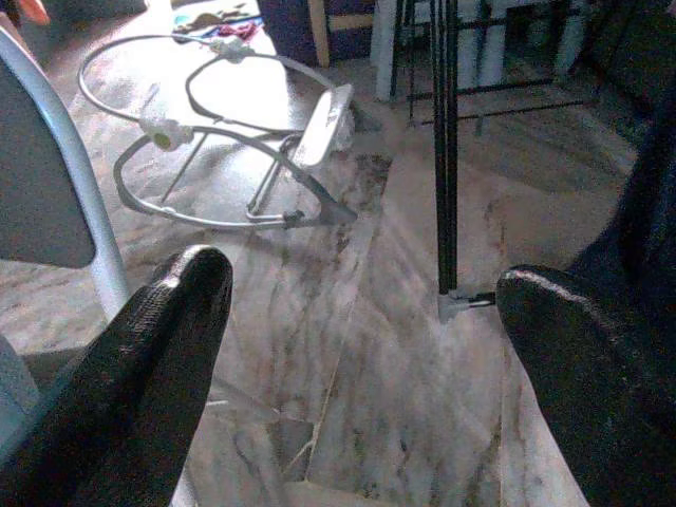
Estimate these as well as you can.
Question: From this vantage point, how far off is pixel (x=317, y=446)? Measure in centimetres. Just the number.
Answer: 71.9

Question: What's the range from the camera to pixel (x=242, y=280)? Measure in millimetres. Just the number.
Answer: 960

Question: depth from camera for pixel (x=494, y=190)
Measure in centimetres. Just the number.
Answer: 107.1

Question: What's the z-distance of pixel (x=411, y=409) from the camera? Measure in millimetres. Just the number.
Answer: 742

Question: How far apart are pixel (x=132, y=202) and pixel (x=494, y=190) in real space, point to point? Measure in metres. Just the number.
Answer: 0.899

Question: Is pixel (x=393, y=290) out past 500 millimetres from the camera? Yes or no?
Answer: Yes

